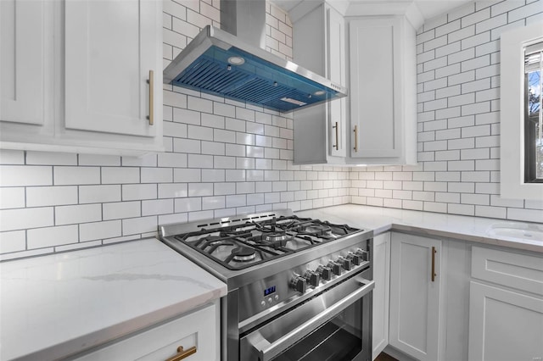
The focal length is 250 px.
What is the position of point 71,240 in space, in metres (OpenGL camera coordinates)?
(-0.89, -0.27, -1.10)

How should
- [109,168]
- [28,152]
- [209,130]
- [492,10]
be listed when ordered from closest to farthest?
[28,152] → [109,168] → [209,130] → [492,10]

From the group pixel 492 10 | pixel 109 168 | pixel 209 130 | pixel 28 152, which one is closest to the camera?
pixel 28 152

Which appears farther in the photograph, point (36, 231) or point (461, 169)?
point (461, 169)

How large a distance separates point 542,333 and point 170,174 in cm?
204

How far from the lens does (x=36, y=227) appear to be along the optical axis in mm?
1026

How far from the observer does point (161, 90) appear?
101 centimetres

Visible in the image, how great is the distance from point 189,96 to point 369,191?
1.93 meters

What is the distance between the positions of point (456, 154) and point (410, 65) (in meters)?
0.83

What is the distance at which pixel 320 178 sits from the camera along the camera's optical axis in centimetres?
231

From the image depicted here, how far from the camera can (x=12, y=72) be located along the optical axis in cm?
72

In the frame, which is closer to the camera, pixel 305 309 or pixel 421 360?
pixel 305 309

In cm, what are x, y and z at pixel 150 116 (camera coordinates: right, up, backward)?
(-47, 25, -96)

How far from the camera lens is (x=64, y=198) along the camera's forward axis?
108 centimetres

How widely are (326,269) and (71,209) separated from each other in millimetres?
1164

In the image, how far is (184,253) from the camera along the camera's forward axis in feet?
3.46

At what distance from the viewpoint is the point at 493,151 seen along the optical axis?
184 centimetres

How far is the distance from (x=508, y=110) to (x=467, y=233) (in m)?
1.05

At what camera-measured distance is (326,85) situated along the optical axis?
141 centimetres

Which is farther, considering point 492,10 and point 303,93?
point 492,10

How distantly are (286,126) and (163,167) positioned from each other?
3.36ft

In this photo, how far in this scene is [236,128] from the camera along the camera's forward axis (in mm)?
1674

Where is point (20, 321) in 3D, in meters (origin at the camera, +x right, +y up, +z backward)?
(-0.59, -0.33, -0.58)
